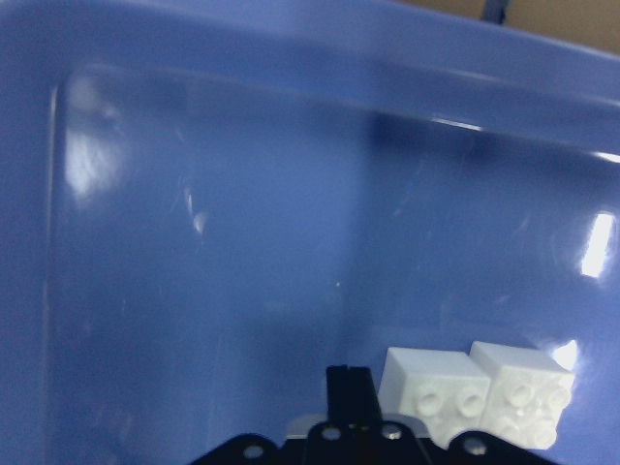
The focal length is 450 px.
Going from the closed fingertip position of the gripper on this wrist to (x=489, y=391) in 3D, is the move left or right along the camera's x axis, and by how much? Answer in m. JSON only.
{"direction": "right", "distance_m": 0.049}

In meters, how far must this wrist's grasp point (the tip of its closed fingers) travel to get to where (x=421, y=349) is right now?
0.034

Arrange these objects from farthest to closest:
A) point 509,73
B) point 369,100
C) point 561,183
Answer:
1. point 561,183
2. point 369,100
3. point 509,73

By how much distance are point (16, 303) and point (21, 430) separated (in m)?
0.045

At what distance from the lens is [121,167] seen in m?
0.136

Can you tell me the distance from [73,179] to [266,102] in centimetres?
6.3

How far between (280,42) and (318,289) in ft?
0.268

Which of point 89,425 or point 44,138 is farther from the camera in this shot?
point 89,425

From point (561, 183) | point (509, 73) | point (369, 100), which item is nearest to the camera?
point (509, 73)

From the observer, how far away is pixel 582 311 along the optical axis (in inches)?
7.10

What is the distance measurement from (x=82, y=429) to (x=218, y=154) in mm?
105

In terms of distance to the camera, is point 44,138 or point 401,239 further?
point 401,239

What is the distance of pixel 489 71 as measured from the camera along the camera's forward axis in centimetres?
12.0

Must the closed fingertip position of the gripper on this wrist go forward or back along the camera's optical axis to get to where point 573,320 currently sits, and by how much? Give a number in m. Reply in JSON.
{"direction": "forward", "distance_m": 0.020}

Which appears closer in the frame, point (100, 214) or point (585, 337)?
point (100, 214)

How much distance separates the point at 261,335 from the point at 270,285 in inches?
0.74

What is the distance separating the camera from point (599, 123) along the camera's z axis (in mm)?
146

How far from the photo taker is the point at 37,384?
0.477 feet

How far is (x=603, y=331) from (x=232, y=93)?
17.3cm

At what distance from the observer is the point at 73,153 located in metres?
0.133

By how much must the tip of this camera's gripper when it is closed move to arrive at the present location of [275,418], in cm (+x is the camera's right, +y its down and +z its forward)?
(-2.6, 1.1, 0.6)

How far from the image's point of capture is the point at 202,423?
0.530 feet

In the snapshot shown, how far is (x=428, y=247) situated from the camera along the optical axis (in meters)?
0.161

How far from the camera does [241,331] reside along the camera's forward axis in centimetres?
15.6

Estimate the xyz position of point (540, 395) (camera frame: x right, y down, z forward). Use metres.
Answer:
(0.082, 0.058, 0.161)

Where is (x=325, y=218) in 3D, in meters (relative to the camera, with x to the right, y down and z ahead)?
(0.005, -0.005, 0.152)

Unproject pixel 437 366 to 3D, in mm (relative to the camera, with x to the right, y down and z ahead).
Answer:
(44, 46, 158)
